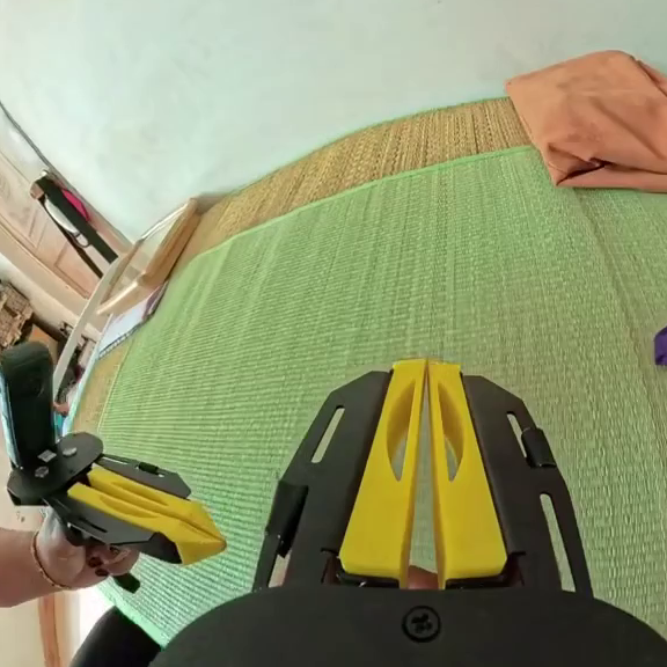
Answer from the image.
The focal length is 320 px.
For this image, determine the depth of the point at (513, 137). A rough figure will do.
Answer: 41 cm from the camera.
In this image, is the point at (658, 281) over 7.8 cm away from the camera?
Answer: yes
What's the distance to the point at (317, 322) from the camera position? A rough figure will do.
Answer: Approximately 39 cm.
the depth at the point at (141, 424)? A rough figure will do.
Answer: Roughly 50 cm.
